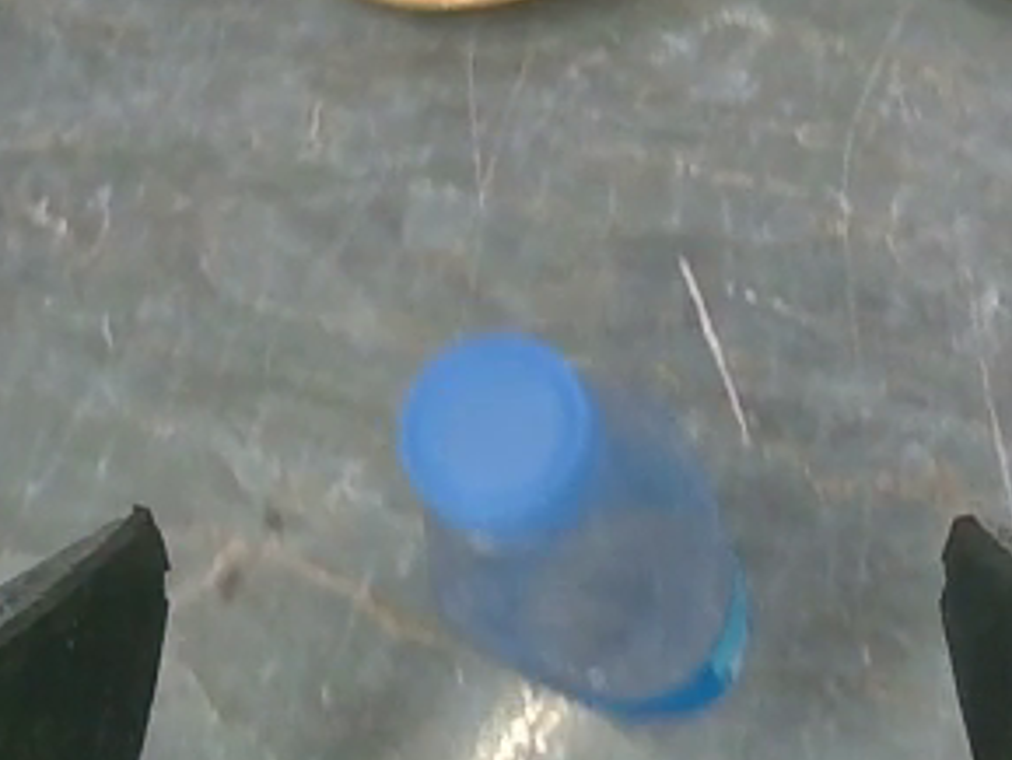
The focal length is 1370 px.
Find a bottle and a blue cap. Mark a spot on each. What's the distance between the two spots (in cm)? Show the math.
Bottle: pixel (583, 555), depth ~ 23.7 cm
Blue cap: pixel (495, 422), depth ~ 21.8 cm
Gap across the image ~ 2.8 cm
Depth gap = 23.7 - 21.8 = 1.9 cm
Straight-line distance = sqrt(gap across the image**2 + depth gap**2) = sqrt(2.8**2 + 1.9**2) = 3.4 cm
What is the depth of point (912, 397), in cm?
43.3
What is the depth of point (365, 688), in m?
0.43
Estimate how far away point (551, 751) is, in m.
0.41
